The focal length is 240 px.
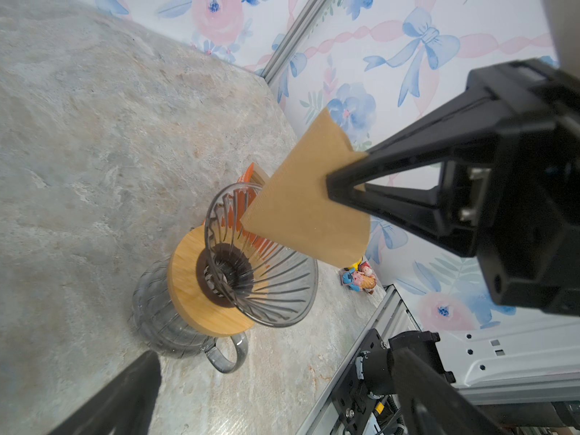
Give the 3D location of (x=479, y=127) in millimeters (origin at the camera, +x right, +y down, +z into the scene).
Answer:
(73, -32, 97)

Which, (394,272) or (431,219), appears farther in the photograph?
(394,272)

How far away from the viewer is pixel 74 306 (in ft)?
0.73

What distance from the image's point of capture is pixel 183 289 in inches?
7.62

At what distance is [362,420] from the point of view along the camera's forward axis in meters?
0.39

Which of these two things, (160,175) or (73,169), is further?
(160,175)

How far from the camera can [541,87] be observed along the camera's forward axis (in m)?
0.10

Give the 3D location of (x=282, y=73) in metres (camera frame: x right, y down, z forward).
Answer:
(-0.026, -0.442, 0.811)

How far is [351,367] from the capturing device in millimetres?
423

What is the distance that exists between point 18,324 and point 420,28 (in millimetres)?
817

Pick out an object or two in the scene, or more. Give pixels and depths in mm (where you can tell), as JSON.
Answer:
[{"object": "brown paper coffee filter", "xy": [310, 210], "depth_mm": 162}, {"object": "clear ribbed glass dripper", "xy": [261, 264]}, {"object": "glass carafe", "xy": [160, 320]}]

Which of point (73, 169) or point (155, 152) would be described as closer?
point (73, 169)

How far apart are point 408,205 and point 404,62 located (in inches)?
24.33

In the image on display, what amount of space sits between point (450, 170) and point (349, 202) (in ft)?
0.17

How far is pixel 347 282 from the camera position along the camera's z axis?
53.5cm

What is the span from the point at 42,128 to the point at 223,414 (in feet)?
1.23

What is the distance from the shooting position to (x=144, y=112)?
0.39 metres

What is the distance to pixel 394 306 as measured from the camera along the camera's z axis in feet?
2.14
